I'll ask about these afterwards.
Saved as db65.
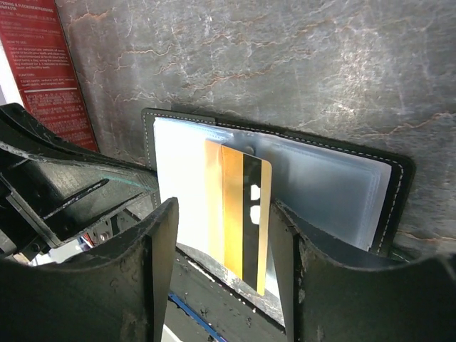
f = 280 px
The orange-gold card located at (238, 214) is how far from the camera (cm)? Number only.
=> 16.1
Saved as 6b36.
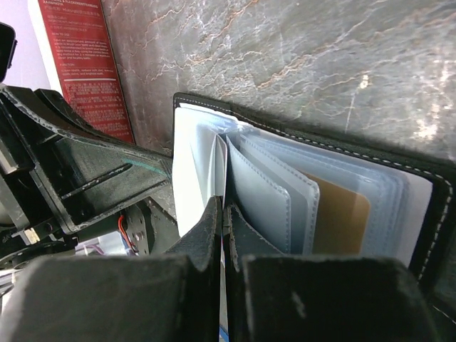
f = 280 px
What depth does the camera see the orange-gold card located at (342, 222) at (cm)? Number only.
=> 10.1
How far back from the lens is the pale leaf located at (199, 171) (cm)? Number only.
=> 16.3
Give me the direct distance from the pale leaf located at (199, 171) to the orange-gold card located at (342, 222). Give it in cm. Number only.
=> 8.7
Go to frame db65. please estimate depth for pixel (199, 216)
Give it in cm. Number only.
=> 18.8
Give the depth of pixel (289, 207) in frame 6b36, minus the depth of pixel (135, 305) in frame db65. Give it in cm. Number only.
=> 3.0
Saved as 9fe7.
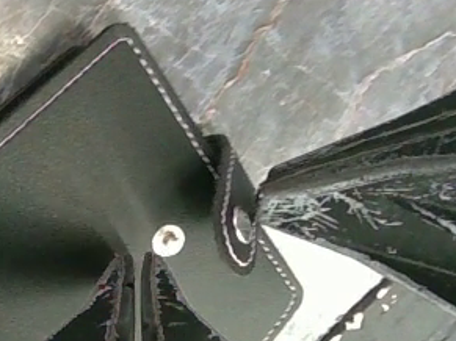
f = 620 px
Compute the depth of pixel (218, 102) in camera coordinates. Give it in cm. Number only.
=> 18.5
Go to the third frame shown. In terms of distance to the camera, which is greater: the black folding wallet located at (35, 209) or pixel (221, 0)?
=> pixel (221, 0)
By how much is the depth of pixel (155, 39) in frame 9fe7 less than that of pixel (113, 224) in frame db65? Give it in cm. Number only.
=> 14.7
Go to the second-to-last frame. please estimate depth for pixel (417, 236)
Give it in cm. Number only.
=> 8.3
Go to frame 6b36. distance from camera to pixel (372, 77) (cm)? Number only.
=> 8.6
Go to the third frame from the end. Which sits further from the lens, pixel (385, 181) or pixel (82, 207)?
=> pixel (82, 207)
